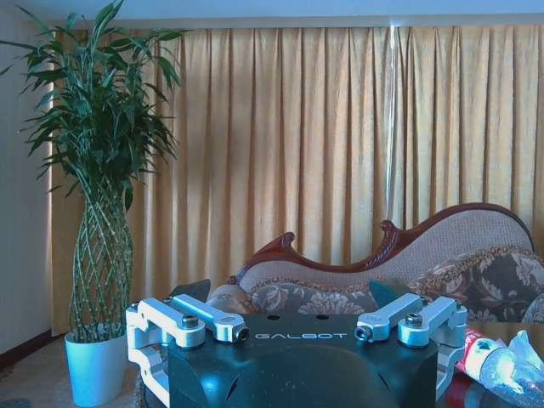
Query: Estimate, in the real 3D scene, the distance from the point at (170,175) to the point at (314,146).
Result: 108.2 centimetres
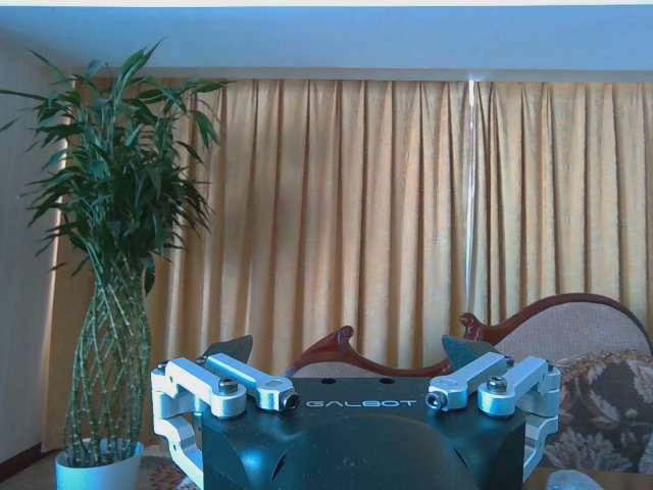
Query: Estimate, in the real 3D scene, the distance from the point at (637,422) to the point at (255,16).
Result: 222.3 centimetres
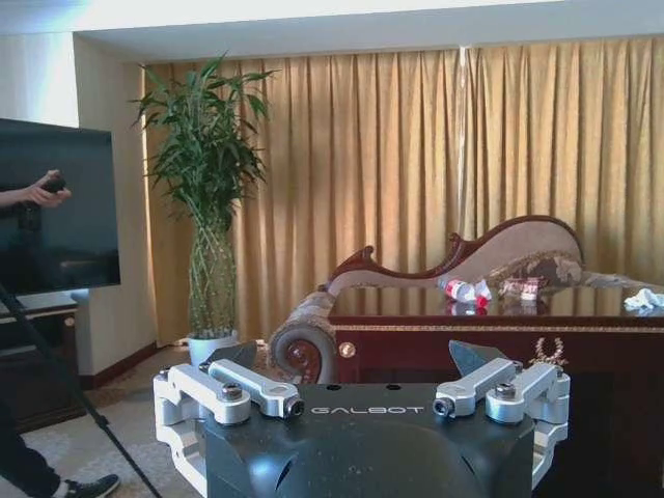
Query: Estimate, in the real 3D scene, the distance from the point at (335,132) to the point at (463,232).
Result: 125.8 centimetres
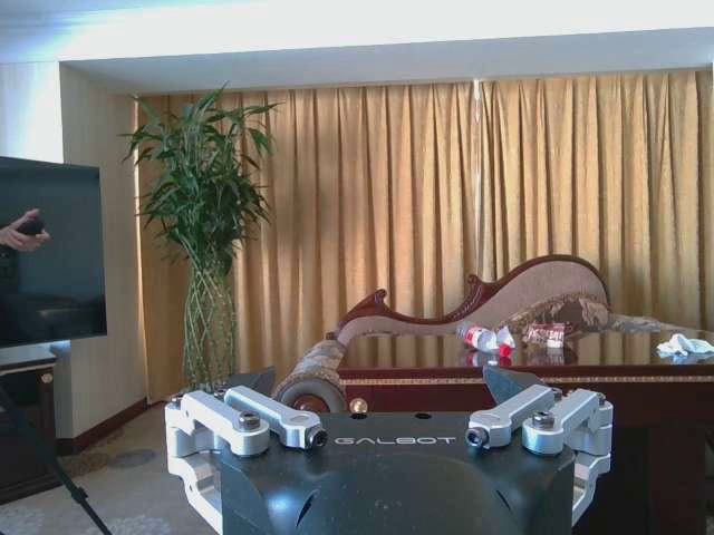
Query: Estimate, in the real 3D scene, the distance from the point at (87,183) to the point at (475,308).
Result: 231.8 centimetres
